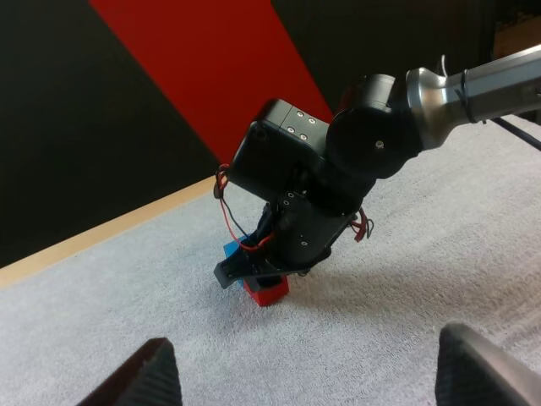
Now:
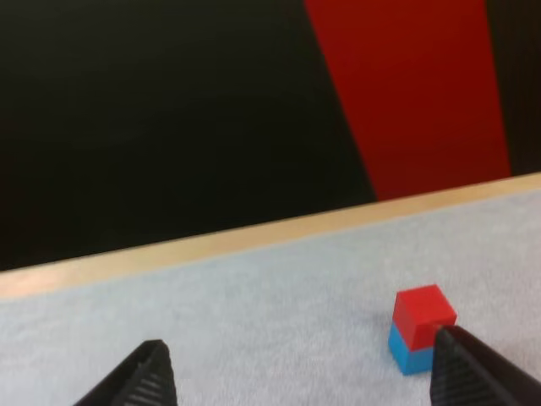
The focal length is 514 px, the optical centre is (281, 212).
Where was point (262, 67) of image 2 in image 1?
[91, 89]
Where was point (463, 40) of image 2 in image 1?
[262, 30]
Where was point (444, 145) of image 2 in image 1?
hidden
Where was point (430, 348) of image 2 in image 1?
hidden
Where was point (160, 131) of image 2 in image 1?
[11, 170]
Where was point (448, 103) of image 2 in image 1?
[269, 87]
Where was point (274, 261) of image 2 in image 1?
[130, 241]
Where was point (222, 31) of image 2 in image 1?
[43, 65]
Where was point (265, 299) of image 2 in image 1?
[125, 270]
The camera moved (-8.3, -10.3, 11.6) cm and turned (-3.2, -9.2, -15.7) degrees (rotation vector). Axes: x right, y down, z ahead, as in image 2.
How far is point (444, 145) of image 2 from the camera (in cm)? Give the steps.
Same point in image 1: hidden, so can't triangulate
Depth by eye ≈ 106.8 cm
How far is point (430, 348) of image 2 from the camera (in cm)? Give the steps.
Same point in image 1: hidden, so can't triangulate
Depth by eye ≈ 47.8 cm
